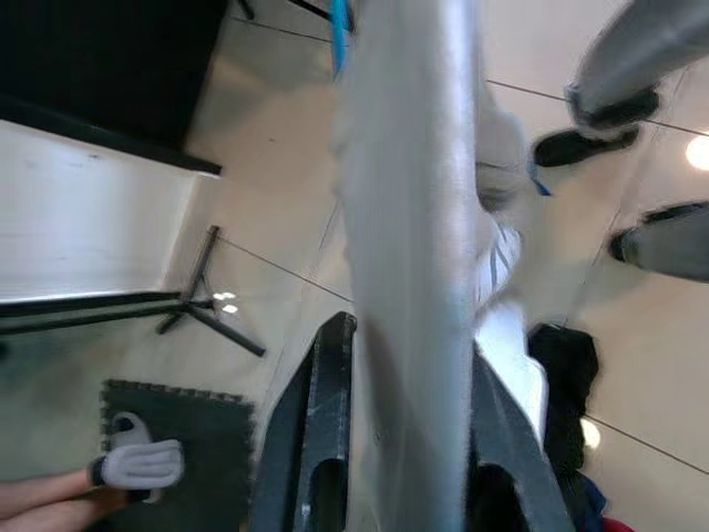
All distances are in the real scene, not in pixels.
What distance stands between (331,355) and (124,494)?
1203 millimetres

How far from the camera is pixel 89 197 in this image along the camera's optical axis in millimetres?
900

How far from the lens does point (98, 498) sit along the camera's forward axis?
3.227 feet

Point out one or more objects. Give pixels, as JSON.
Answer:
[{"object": "white shirt", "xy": [411, 276]}]

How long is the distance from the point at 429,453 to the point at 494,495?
0.036 feet

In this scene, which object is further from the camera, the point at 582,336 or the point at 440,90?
the point at 582,336

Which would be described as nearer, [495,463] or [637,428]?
[495,463]

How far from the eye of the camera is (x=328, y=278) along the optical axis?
3.593 ft

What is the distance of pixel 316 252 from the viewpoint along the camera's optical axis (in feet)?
3.622

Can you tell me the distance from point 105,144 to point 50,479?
715 mm

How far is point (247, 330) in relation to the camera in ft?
3.921

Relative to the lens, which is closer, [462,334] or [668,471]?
[462,334]

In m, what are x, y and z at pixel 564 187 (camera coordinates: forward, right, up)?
(0.881, 0.411, 0.146)

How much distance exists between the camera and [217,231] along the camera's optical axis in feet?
4.009

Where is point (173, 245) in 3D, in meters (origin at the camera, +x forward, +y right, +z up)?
(1.126, -0.455, 0.042)

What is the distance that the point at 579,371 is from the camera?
83.7 centimetres

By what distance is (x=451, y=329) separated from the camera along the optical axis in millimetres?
65
